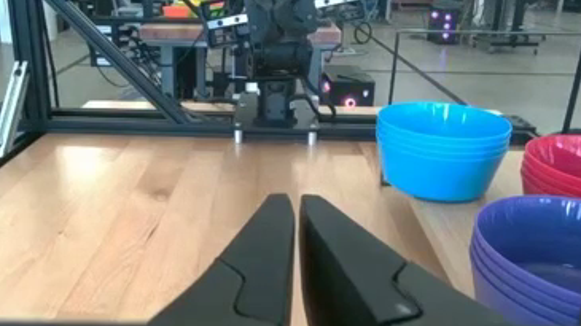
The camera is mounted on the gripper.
- Checking: how far is pixel <69, 312> from my camera right now?
- Pixel <69, 312> sits about 38.8 cm away.
- Say which is more distant from the camera: pixel <358, 263> or pixel <153, 314>.
- Probably pixel <153, 314>.
- Which object lies further away from the lens, pixel <185, 182> or pixel <83, 247>?
- Pixel <185, 182> is the more distant one.
